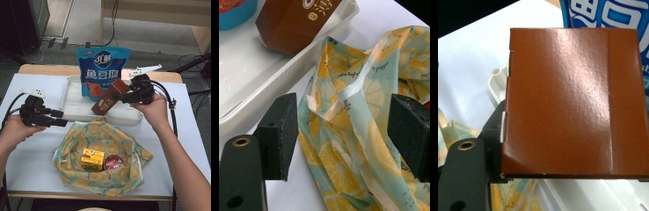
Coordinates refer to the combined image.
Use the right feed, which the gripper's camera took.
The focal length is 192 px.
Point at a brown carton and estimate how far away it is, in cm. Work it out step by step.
Location: (572, 101)
Edges: (577, 177), (580, 29)
Size in pixels = √((580 − 577)² + (177 − 29)²) = 148 px
Physical size ≈ 6.4 cm
Distance from the camera = focal length × physical size / size in pixels = 192 × 6.4 / 148 = 8.3 cm
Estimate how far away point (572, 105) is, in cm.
7.7
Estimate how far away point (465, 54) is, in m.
0.405
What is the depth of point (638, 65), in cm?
8.3
